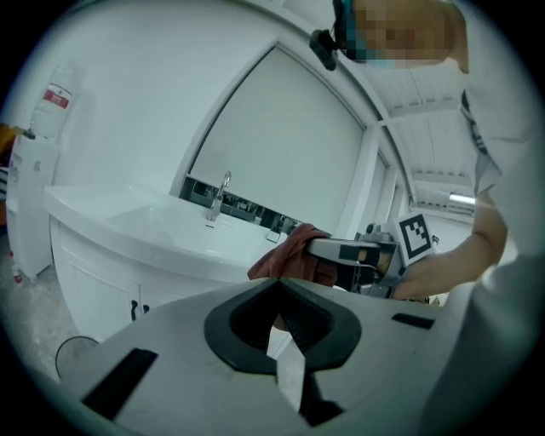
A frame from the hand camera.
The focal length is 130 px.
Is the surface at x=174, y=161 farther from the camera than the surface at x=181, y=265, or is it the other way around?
surface at x=174, y=161
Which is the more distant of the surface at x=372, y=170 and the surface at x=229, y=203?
surface at x=372, y=170
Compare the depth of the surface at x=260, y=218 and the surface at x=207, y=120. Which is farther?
surface at x=260, y=218
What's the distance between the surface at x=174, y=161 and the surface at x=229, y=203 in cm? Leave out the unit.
50.4
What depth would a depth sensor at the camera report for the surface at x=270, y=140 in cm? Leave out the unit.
92.5
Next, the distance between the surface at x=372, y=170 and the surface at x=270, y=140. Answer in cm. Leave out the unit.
138.7
